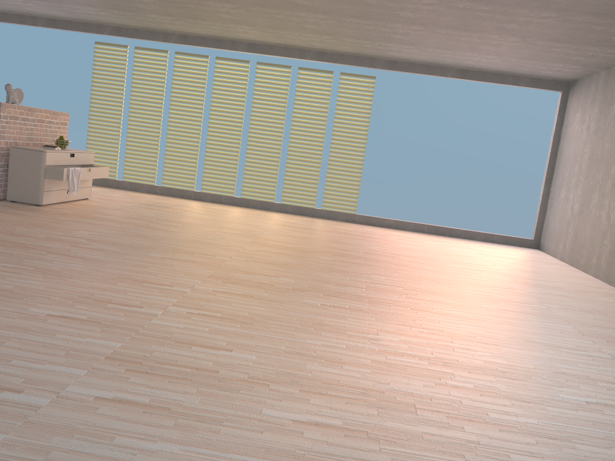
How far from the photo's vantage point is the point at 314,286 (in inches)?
163

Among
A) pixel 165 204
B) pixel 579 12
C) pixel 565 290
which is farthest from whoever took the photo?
pixel 165 204

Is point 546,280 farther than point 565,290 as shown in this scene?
Yes

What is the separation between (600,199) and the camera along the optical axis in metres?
6.53

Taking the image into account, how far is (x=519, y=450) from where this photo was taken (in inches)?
80.5

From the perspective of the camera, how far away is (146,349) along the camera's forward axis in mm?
2509

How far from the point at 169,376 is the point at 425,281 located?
3042 millimetres

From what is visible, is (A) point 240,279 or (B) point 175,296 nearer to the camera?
(B) point 175,296

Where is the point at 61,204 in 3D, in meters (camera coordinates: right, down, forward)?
(-2.83, -0.30, 6.38)

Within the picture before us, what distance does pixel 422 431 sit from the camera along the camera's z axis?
2.09 meters

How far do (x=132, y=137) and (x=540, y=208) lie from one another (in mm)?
6342

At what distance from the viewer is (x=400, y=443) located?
77.7 inches

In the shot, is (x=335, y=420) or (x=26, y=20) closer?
(x=335, y=420)

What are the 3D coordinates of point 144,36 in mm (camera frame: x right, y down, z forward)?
(-2498, -2972, 8473)

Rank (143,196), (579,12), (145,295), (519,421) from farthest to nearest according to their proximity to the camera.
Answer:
(143,196) > (579,12) > (145,295) > (519,421)

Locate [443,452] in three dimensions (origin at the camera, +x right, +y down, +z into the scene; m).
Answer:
(0.48, 0.78, 1.95)

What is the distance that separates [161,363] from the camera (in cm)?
238

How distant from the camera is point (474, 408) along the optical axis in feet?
7.75

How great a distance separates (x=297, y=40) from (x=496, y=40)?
8.95ft

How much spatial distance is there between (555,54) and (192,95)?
5083 mm

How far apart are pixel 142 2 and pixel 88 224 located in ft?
9.76

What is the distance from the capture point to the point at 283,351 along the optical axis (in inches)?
107

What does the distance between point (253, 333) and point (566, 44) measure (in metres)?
4.96
